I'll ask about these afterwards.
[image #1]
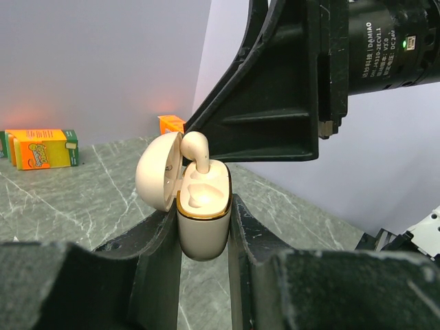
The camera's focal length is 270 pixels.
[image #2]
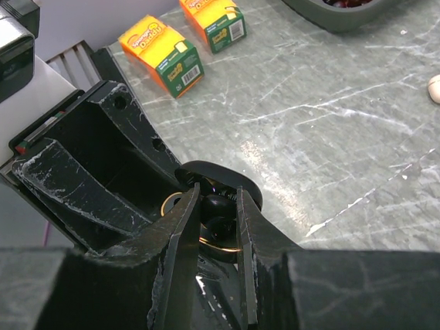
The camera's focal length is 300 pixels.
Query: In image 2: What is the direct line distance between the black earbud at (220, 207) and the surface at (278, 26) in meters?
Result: 0.487
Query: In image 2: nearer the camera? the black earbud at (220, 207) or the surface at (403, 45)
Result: black earbud at (220, 207)
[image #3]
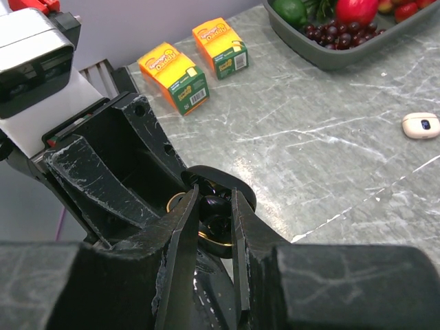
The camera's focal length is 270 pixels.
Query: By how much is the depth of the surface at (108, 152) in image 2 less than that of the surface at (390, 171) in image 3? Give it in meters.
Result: 0.245
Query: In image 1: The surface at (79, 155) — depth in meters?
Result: 0.712
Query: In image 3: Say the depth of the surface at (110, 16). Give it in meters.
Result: 0.553
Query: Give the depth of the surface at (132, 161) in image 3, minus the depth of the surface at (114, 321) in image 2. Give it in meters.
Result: 0.141
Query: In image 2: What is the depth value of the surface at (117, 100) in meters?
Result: 0.172
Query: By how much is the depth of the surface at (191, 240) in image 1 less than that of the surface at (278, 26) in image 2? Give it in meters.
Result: 0.434
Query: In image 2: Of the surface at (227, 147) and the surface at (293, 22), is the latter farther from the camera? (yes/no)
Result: yes
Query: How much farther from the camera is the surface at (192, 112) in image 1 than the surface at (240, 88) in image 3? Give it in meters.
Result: 0.475
